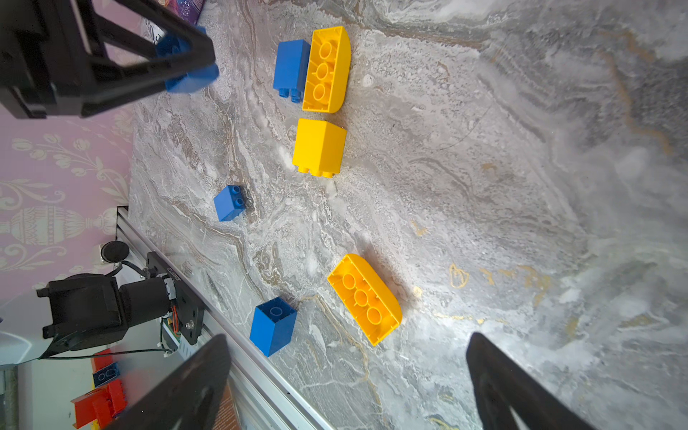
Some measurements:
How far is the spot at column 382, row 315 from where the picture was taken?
0.190 m
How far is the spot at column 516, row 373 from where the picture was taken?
0.072 m
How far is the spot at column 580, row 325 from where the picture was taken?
0.143 m
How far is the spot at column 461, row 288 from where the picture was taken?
0.177 m
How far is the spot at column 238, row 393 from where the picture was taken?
0.336 m
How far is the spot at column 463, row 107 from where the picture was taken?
0.172 m
